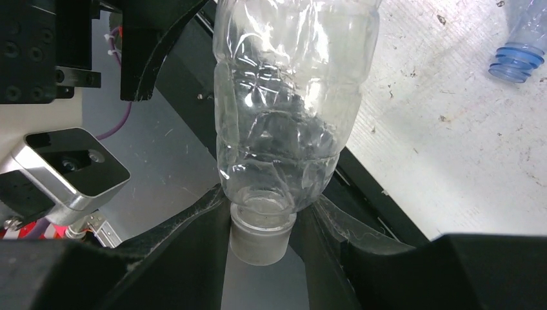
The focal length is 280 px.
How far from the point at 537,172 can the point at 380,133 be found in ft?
0.478

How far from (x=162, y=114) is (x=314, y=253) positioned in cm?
43.5

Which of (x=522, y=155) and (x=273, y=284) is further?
(x=273, y=284)

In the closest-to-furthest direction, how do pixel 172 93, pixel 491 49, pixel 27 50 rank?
pixel 27 50
pixel 491 49
pixel 172 93

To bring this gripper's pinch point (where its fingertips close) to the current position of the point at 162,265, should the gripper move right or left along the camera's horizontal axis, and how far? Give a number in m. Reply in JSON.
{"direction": "left", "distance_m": 0.017}

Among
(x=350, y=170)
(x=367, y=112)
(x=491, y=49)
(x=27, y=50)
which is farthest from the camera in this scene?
(x=350, y=170)

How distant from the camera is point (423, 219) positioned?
1.059 feet

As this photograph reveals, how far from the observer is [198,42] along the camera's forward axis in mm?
402

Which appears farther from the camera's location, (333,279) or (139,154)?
(139,154)

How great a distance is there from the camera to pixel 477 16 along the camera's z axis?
25.3 cm

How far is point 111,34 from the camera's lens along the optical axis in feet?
1.567

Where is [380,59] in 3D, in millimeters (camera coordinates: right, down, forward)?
(117, -103, 300)

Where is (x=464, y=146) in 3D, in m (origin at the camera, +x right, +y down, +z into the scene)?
(0.198, -0.008, 0.285)

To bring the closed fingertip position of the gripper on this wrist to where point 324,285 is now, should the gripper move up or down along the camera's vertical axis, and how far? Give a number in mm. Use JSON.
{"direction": "down", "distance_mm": 18}

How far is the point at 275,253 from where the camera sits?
119mm

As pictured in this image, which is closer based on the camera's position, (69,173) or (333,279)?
(333,279)

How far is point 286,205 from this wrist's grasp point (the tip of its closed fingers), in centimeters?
4.2

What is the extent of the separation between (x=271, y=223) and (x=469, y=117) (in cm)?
26.6

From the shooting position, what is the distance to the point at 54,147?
13.0cm

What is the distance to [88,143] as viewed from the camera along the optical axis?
15.1cm

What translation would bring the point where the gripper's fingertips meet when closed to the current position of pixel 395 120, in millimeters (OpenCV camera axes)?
(140, -56, 160)

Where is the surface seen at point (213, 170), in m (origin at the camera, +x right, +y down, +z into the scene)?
(-0.093, 0.025, 0.450)

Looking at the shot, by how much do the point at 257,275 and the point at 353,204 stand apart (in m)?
0.218

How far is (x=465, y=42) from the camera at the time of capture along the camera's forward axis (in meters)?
0.262

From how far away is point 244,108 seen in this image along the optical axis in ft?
0.322

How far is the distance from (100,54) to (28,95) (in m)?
0.477

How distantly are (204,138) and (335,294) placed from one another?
0.398 m
